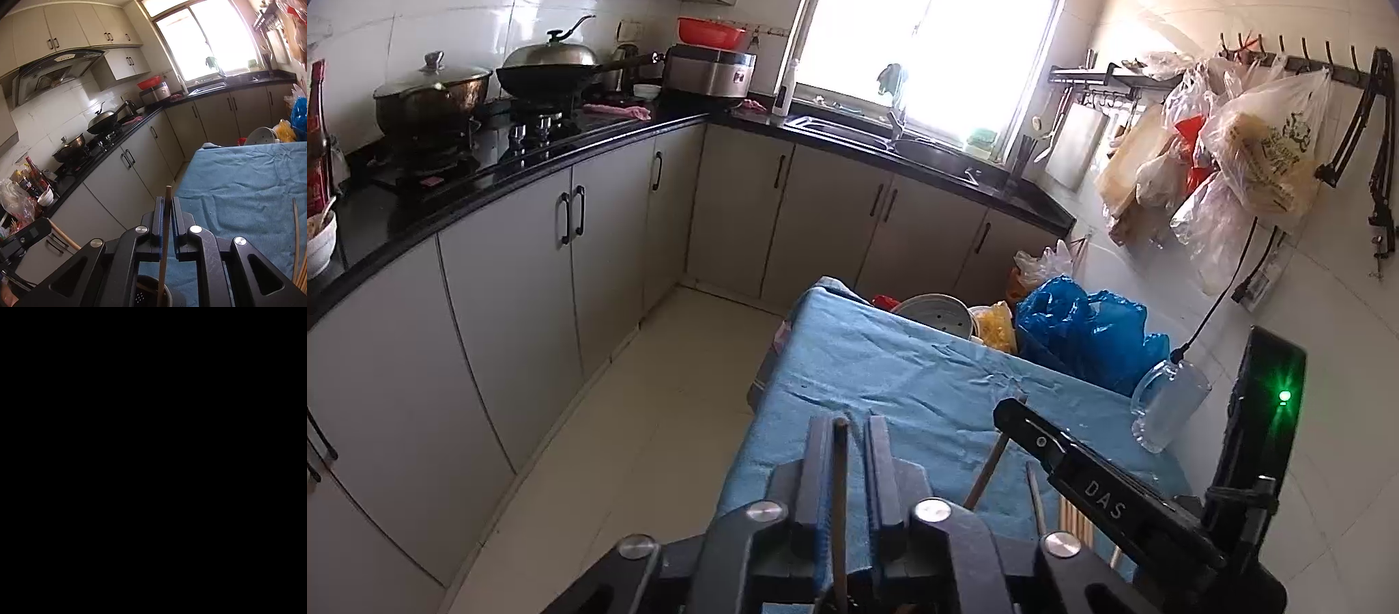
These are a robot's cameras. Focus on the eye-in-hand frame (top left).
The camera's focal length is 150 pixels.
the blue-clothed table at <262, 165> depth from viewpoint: 12.7 inches
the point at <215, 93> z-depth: 45.7 inches
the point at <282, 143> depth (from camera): 13.2 inches
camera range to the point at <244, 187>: 11.7 inches
